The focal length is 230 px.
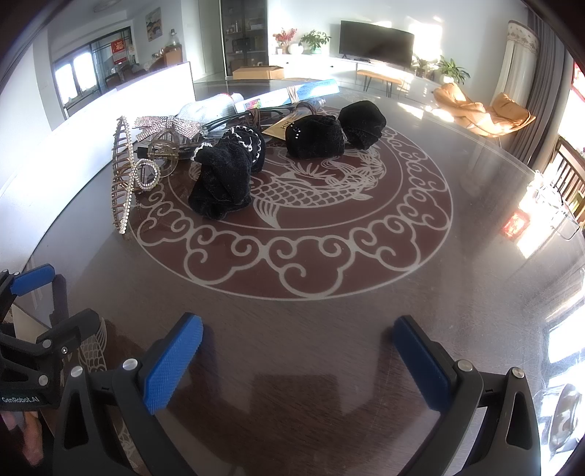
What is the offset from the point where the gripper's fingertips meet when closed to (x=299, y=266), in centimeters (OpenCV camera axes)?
(0.1, -2.8, 0.7)

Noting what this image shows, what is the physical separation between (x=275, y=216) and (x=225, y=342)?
0.303 feet

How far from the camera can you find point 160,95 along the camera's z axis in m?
0.27

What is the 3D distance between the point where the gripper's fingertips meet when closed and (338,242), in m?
0.05

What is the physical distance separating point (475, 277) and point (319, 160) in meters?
0.17

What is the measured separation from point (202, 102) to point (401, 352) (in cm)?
32.4

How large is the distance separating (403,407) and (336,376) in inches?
1.63

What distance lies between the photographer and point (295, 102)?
25.1 cm

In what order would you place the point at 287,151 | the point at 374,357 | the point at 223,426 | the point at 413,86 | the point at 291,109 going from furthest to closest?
the point at 413,86, the point at 291,109, the point at 287,151, the point at 374,357, the point at 223,426

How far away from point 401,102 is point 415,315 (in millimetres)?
482

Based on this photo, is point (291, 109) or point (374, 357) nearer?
point (374, 357)

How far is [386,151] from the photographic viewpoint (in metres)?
0.22

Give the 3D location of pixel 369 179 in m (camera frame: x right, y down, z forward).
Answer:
(0.066, -0.065, 0.190)

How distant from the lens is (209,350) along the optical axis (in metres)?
0.10

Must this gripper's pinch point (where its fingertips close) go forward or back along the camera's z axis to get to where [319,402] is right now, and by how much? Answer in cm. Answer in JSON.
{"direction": "back", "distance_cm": 3.8}

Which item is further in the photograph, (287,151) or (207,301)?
(287,151)

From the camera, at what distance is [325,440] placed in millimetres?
79

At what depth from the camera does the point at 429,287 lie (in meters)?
0.13

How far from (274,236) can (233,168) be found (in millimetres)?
52

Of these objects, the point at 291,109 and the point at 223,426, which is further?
the point at 291,109

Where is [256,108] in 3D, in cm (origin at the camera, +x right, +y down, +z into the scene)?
(-4.8, -17.3, 23.0)

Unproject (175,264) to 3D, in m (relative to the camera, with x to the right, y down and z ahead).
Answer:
(-0.081, 0.009, 0.136)

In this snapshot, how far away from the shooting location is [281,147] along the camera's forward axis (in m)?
0.22

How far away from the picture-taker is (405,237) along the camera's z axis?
0.15m

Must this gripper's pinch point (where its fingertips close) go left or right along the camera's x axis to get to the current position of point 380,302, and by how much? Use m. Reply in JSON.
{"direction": "right", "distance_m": 0.048}

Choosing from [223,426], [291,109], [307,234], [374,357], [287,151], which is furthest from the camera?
[291,109]

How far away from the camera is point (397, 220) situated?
161 millimetres
